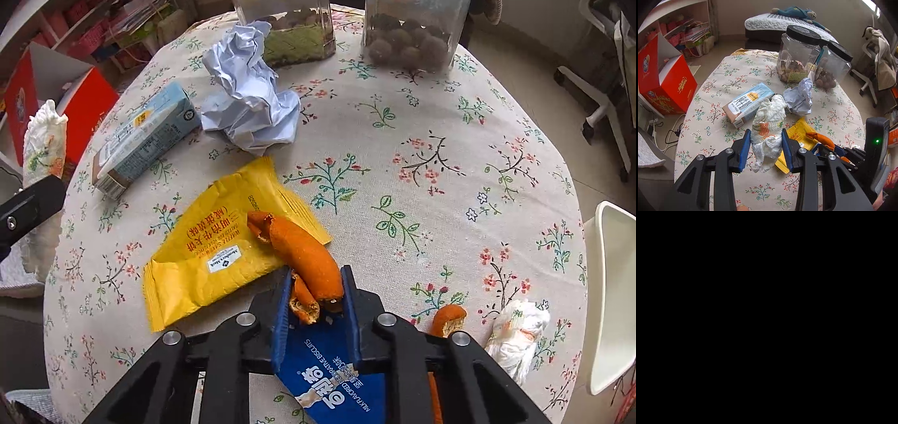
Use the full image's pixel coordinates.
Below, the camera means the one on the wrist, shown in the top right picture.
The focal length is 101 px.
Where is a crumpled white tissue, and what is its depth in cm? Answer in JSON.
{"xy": [769, 123], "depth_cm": 10.1}
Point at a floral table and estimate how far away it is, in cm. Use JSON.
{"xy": [711, 91], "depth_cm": 26.7}
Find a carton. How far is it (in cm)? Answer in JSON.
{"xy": [748, 104], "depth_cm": 21.3}
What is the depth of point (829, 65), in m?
0.231
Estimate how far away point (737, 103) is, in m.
0.214
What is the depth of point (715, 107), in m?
0.240
